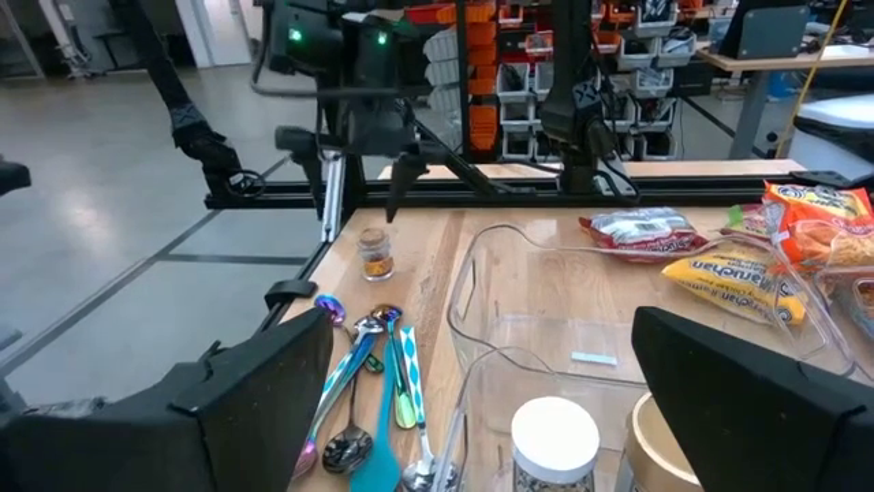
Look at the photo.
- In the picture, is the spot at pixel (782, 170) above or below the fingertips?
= above
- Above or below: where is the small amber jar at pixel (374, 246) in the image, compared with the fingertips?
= above
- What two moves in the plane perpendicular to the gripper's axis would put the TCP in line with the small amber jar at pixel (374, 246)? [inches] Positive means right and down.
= -3.6, 5.2
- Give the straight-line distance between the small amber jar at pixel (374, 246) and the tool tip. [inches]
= 17.3
